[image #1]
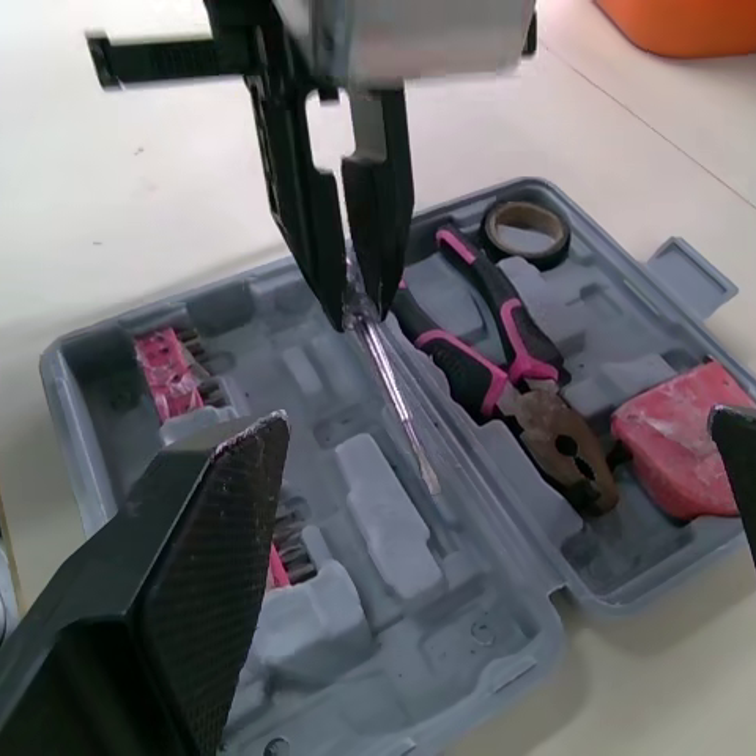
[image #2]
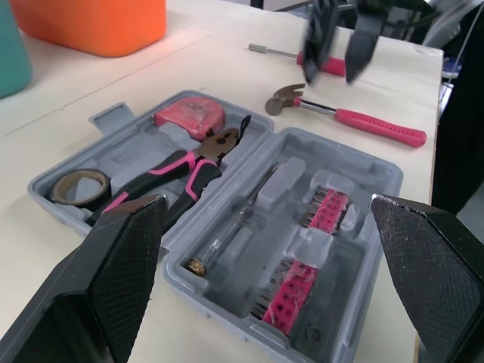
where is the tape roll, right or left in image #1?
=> right
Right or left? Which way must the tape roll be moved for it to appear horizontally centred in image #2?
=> right
